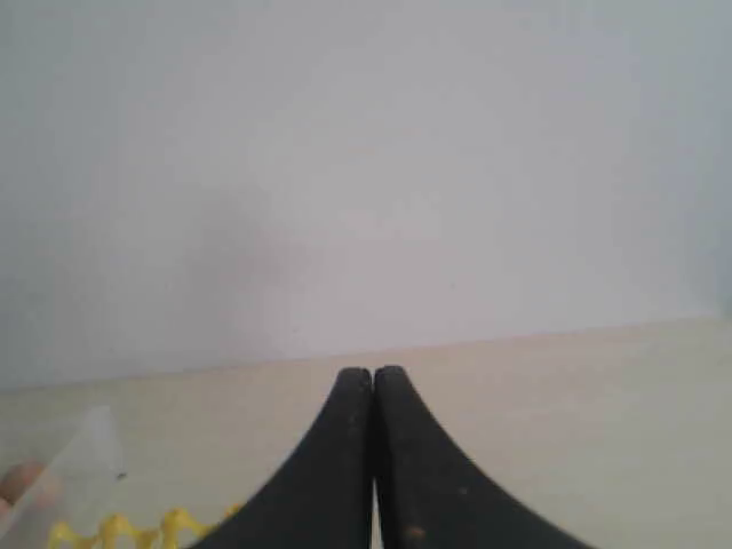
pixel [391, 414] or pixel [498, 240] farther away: pixel [498, 240]
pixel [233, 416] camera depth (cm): 63.3
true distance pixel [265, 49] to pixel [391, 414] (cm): 58.4
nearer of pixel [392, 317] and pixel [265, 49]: pixel [265, 49]
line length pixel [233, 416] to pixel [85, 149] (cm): 34.8
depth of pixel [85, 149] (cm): 64.9
